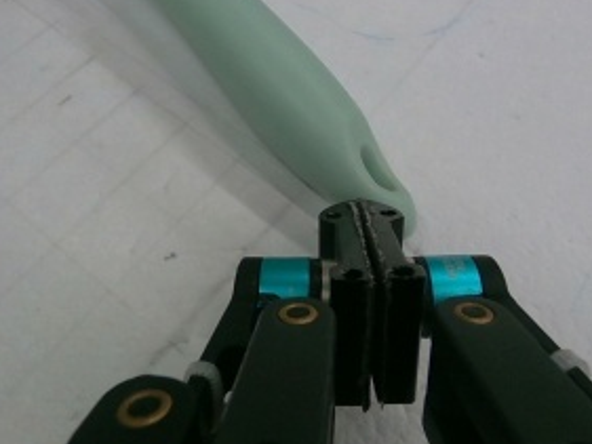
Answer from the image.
Operator: How far off is the spot at (146, 335) from whoever took this picture (cm)? Tell me briefly.
Robot: Approximately 11.1 cm.
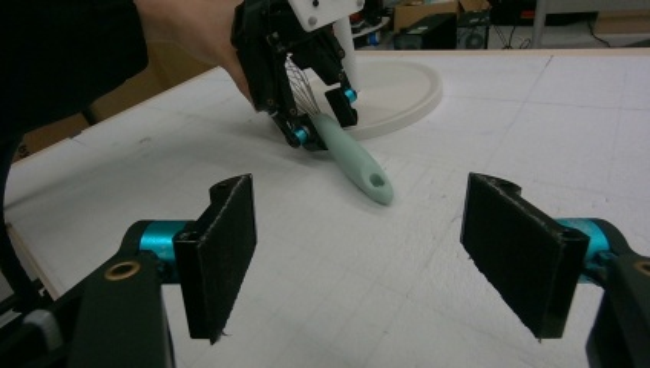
Operator: How far off is the spot at (137, 123) from whoever took this picture (cm)? Tell me briefly.
Robot: Approximately 53.2 cm.
